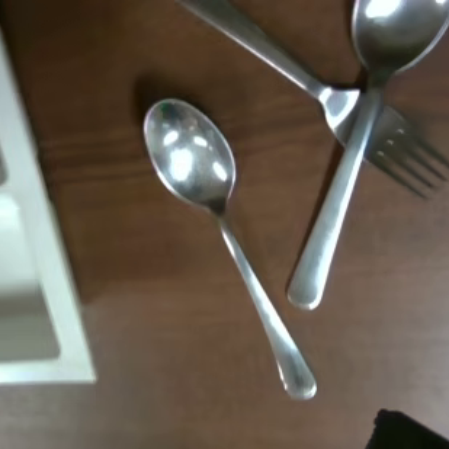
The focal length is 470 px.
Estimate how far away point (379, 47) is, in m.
0.22
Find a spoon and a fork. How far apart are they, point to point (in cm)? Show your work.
Spoon: at (185, 140), depth ≈ 24.8 cm
Fork: at (401, 154), depth ≈ 23.8 cm
Gap across the image ≈ 11.0 cm
Depth gap = 24.8 − 23.8 = 1.0 cm
Straight-line distance = √(gap across the image² + depth gap²) = √(11.0² + 1.0²) = 11.0 cm
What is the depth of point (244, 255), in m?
0.28
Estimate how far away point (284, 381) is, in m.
0.30
